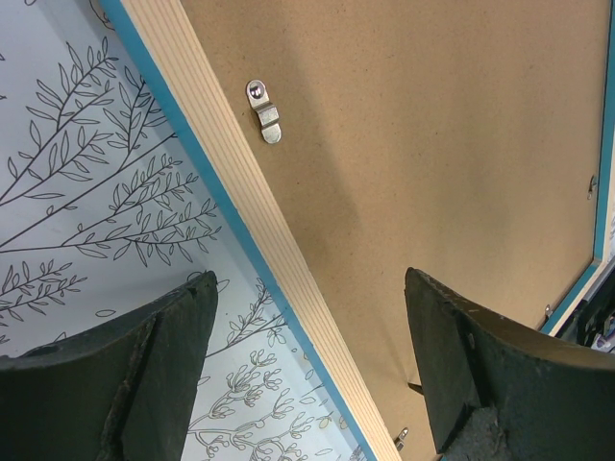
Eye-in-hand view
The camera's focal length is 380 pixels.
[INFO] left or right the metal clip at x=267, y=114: Left
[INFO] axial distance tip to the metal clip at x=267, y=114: 3.7 cm
